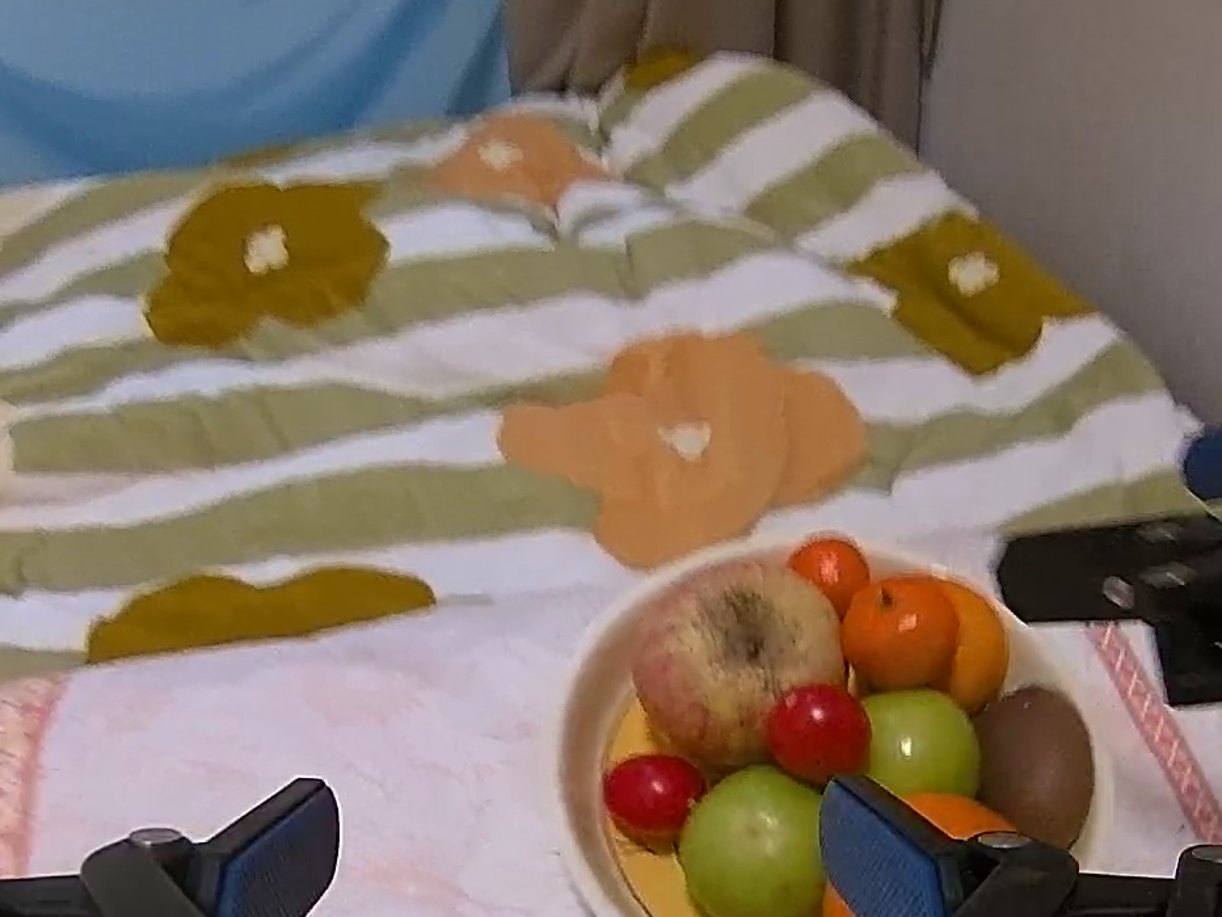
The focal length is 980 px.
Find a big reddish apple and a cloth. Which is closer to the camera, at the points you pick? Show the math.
Big reddish apple: pixel (736, 667), depth ≈ 30.7 cm
Cloth: pixel (401, 752), depth ≈ 36.0 cm
Depths: 30.7 < 36.0
Closer: big reddish apple
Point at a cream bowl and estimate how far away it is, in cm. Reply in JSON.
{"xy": [585, 713], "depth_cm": 34.4}
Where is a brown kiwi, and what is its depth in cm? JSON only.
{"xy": [1037, 761], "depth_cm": 29.7}
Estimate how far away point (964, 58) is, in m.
1.192
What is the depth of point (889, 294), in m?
0.872
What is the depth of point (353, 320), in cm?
83.2
